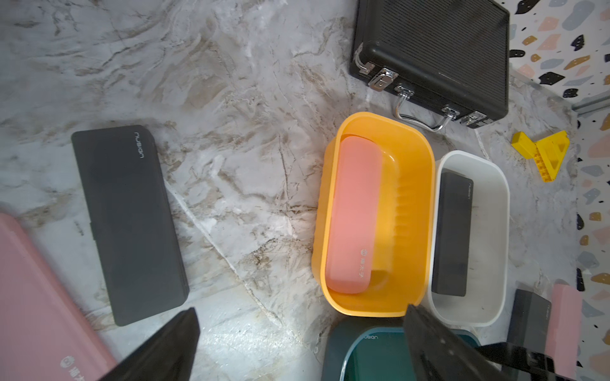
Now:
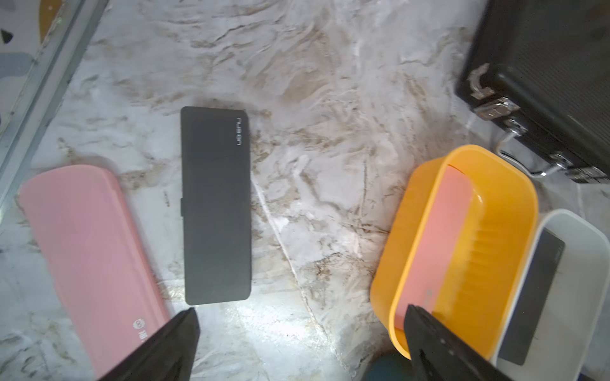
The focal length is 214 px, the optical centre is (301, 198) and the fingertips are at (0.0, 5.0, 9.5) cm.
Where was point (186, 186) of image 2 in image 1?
[93, 210]
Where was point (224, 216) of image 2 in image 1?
[143, 230]
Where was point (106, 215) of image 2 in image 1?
[8, 259]
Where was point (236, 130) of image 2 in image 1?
[137, 145]
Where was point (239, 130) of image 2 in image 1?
[139, 144]
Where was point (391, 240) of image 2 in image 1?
[319, 215]
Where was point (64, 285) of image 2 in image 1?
out of view
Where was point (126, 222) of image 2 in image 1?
[34, 261]
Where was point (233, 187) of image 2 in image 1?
[148, 200]
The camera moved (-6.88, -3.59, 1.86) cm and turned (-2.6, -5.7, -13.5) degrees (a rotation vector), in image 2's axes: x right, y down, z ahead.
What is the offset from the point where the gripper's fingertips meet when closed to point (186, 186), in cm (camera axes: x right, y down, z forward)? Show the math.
In image 1: (93, 210)
Lens distortion: small
Without the rotation = (93, 210) rotated by (2.6, 5.7, 13.5) degrees = (134, 157)
Disparity in x = 134 - 186 = -52 px
Pixels from centre = 134 - 301 = -167 px
Depth = (focal length * move right - pixels from centre * move ahead) / disparity = (214 * (-6.88) - (-167) * 1.86) / (-52) = (-1472.32 - (-310.62)) / (-52) = -1161.7 / (-52) = 22.3 cm
Right of the camera = (x - centre x) * depth / focal length = (186 - 301) * 22.3 / 214 = -12.0 cm
Down from the camera = (y - centre y) * depth / focal length = (186 - 198) * 22.3 / 214 = -1.3 cm
From the fingertips = (right, down, depth) - fingertips = (-12.0, -1.3, 22.3) - (0.0, 5.0, 9.5) = (-12.0, -6.3, 12.8) cm
If I closed now, would that point be between the fingertips? no
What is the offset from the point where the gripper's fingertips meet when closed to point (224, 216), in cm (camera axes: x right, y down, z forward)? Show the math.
In image 1: (143, 230)
Lens distortion: small
Without the rotation = (143, 230) rotated by (2.6, 5.7, 13.5) degrees = (172, 186)
Disparity in x = 172 - 224 = -52 px
Pixels from centre = 172 - 301 = -129 px
Depth = (focal length * move right - pixels from centre * move ahead) / disparity = (214 * (-6.88) - (-129) * 1.86) / (-52) = (-1472.32 - (-239.94)) / (-52) = -1232.38 / (-52) = 23.7 cm
Right of the camera = (x - centre x) * depth / focal length = (224 - 301) * 23.7 / 214 = -8.5 cm
Down from the camera = (y - centre y) * depth / focal length = (216 - 198) * 23.7 / 214 = 2.0 cm
From the fingertips = (right, down, depth) - fingertips = (-8.5, 2.0, 23.7) - (0.0, 5.0, 9.5) = (-8.5, -3.0, 14.2) cm
If I closed now, would that point be between the fingertips? no
